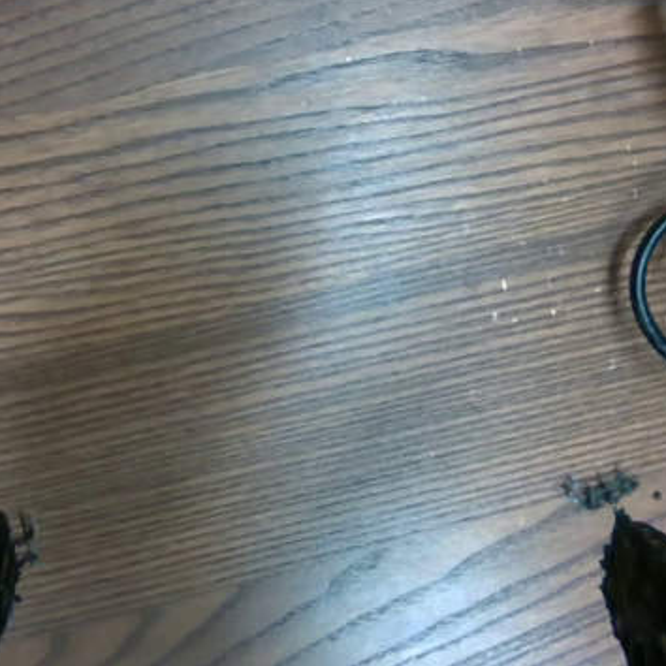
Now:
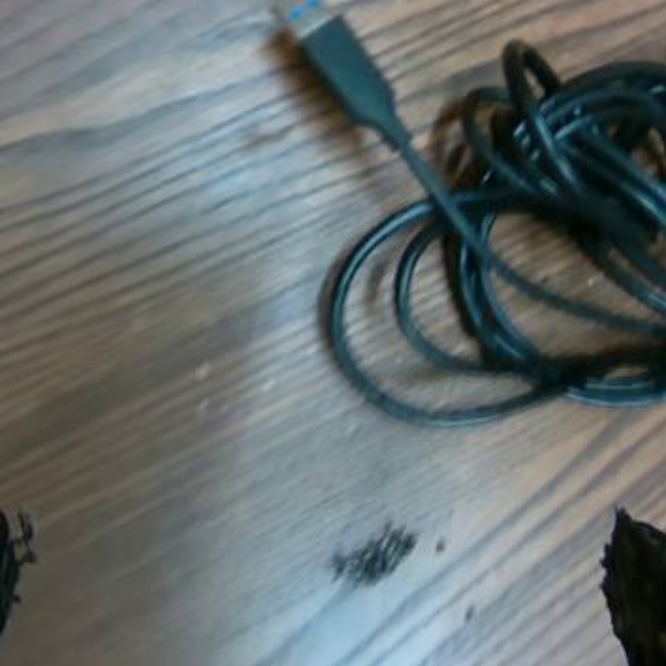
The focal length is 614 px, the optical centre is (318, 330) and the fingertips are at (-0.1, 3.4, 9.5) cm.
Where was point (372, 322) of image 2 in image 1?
[655, 277]
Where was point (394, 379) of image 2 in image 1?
[661, 332]
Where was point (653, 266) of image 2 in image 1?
out of view
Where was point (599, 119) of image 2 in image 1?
out of view
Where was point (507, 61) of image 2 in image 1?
out of view
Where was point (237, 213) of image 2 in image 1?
[570, 155]
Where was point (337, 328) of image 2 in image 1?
[639, 276]
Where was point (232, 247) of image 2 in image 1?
[558, 183]
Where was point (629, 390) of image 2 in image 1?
out of view
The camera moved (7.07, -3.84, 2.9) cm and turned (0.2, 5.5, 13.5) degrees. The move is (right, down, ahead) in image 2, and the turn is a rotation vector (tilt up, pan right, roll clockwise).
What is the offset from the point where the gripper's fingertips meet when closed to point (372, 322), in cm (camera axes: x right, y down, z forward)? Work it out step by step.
Same point in image 1: (655, 277)
Lens distortion: small
With the camera's turn undone = (655, 277) rotated by (-0.2, -5.5, -13.5) degrees = (562, 214)
Shift in x = 562 - 372 = 190 px
Pixels from centre = 562 - 318 = 244 px
Depth = (focal length × move right - pixels from centre × move ahead) / shift = (614 × 7.07 - 244 × 2.9) / 190 = (4340.98 - 707.6) / 190 = 3633.38 / 190 = 19.1 cm
Right of the camera = (x - centre x) × depth / focal length = (372 - 318) × 19.1 / 614 = 1.7 cm
Down from the camera = (y - centre y) × depth / focal length = (322 - 330) × 19.1 / 614 = -0.2 cm
Offset = (right, down, depth) - fingertips = (1.7, -0.2, 19.1) - (-0.1, 3.4, 9.5) = (1.8, -3.6, 9.6) cm
Between the fingers? no
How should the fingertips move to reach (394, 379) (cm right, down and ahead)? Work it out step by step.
Same point in image 1: (661, 332)
Lens distortion: small
With the camera's turn undone = (661, 332) rotated by (-0.2, -5.5, -13.5) degrees = (580, 264)
Shift in x = 580 - 394 = 186 px
Pixels from centre = 580 - 318 = 262 px
Depth = (focal length × move right - pixels from centre × move ahead) / shift = (614 × 7.07 - 262 × 2.9) / 186 = (4340.98 - 759.8) / 186 = 3581.18 / 186 = 19.3 cm
Right of the camera = (x - centre x) × depth / focal length = (394 - 318) × 19.3 / 614 = 2.4 cm
Down from the camera = (y - centre y) × depth / focal length = (379 - 330) × 19.3 / 614 = 1.5 cm
Offset = (right, down, depth) - fingertips = (2.4, 1.5, 19.3) - (-0.1, 3.4, 9.5) = (2.5, -1.9, 9.8) cm
Between the fingers? no
